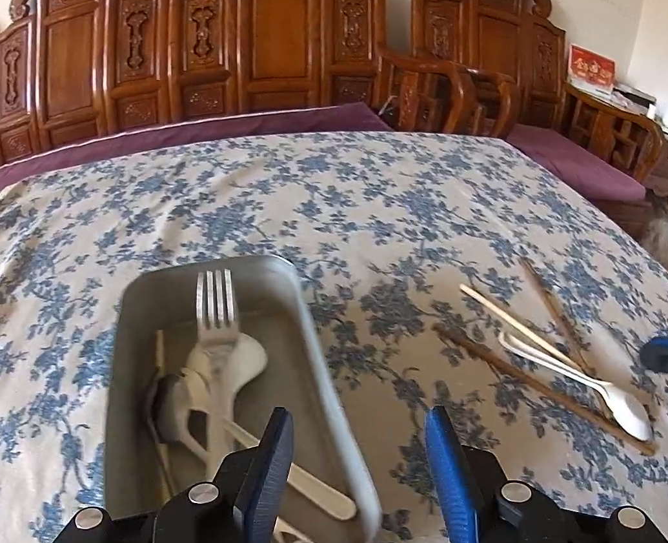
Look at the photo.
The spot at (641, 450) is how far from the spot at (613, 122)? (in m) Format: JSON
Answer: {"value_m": 1.396}
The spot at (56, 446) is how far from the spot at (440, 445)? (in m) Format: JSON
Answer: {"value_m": 0.250}
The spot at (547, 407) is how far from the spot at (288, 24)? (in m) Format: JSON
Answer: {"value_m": 1.292}
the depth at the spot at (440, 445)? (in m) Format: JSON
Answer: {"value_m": 0.094}
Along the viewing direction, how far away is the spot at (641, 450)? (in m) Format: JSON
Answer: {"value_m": 0.209}
